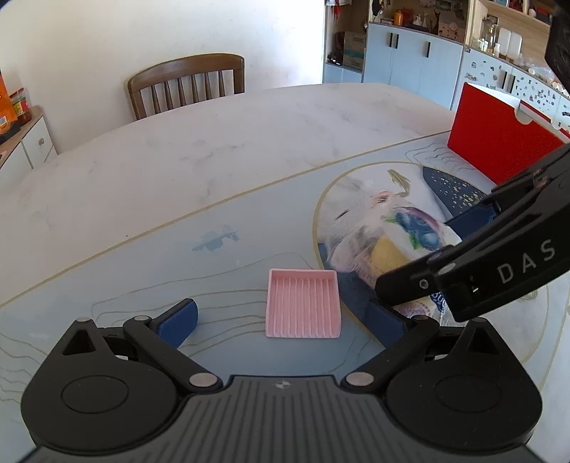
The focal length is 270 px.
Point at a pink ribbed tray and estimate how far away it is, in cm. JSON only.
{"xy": [303, 301], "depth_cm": 15.2}
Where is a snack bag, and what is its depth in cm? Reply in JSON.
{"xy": [381, 235], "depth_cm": 13.0}
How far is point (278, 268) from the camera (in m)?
0.178
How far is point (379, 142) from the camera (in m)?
0.313
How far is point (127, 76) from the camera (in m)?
0.738
